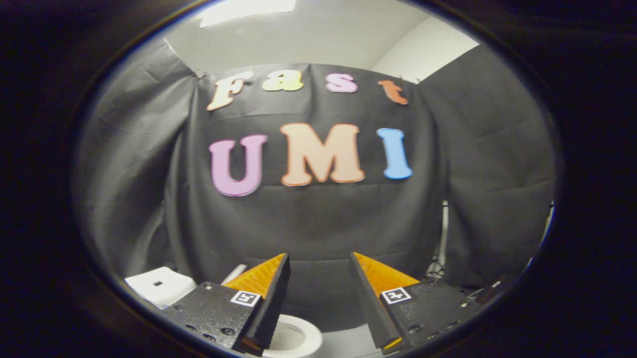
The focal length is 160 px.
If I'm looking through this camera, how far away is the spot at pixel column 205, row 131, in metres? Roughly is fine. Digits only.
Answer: 0.63
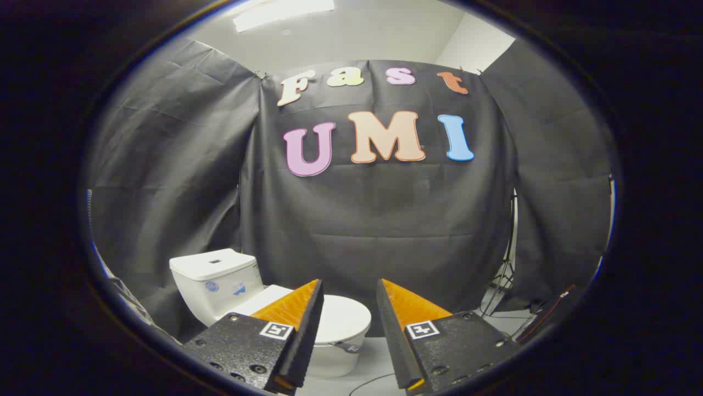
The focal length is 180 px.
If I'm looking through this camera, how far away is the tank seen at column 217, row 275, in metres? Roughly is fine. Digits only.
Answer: 0.35
